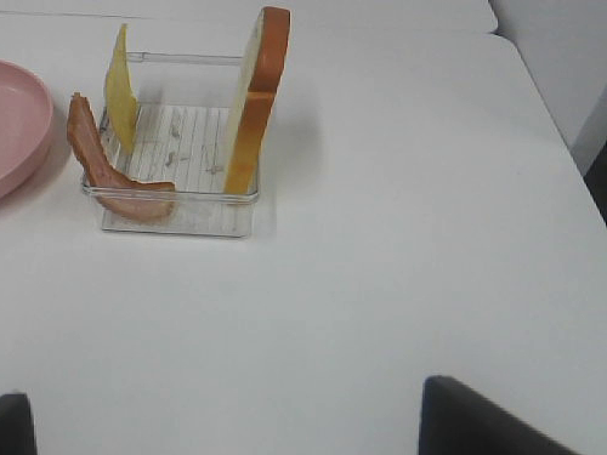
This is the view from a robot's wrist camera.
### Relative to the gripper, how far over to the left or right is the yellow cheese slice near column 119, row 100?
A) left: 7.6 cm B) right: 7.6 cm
A

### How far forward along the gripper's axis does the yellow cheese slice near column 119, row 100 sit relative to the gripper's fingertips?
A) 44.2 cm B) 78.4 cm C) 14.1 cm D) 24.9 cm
A

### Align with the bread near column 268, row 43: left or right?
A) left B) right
B

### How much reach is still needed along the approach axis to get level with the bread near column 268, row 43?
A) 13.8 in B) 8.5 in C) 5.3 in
A

